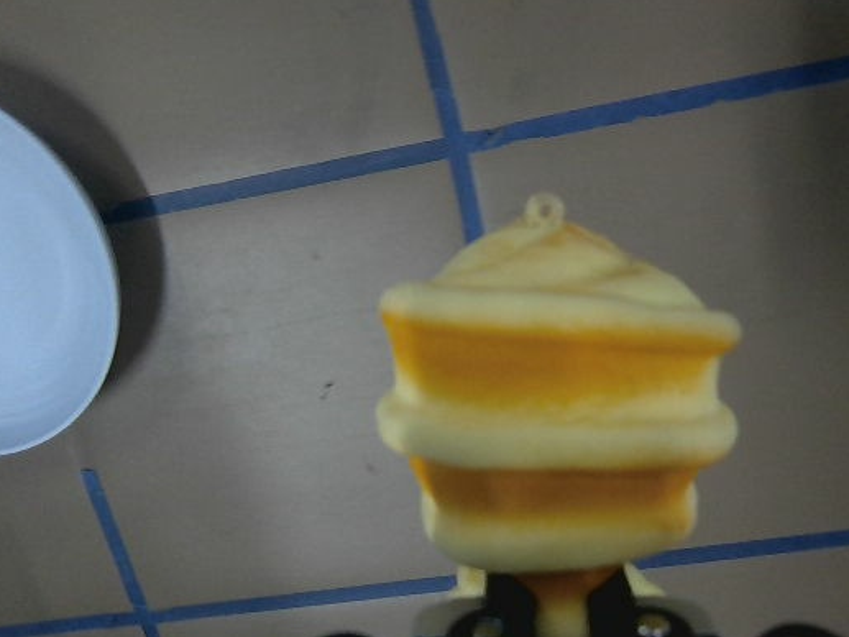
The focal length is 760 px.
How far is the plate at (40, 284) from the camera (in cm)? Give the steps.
Physical span ≈ 15.5 cm
Edge pixels: (40, 142), (40, 442)
Apparent span = 442 - 142 = 300 px
Depth = focal length * physical span / apparent span = 760 * 15.5 / 300 = 39.3 cm
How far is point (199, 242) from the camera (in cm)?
38.7
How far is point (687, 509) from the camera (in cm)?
11.5
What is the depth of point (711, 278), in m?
0.368
